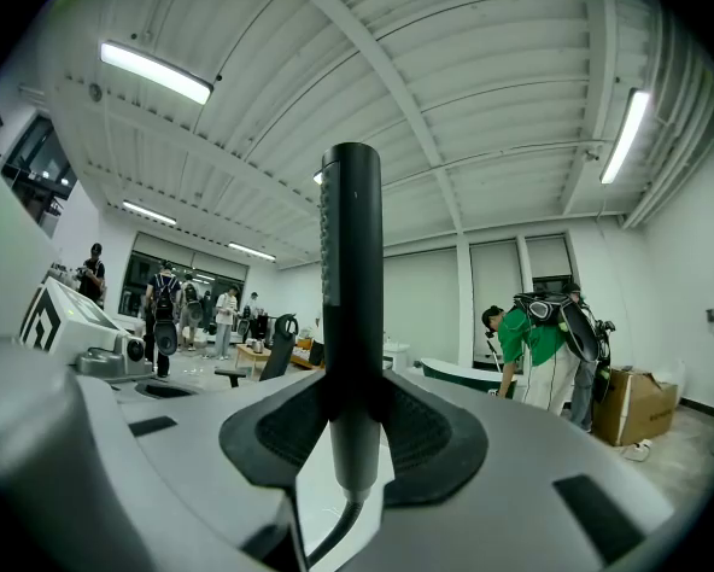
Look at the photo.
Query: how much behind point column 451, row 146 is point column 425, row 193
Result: 80 cm.
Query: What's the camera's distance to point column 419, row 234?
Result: 316 cm.
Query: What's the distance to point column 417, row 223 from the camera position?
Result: 308 cm.
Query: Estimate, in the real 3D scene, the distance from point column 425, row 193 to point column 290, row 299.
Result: 456 cm.
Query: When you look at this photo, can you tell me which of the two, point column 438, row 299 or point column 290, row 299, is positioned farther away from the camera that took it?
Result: Point column 290, row 299.
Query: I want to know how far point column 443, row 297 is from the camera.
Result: 302 cm.
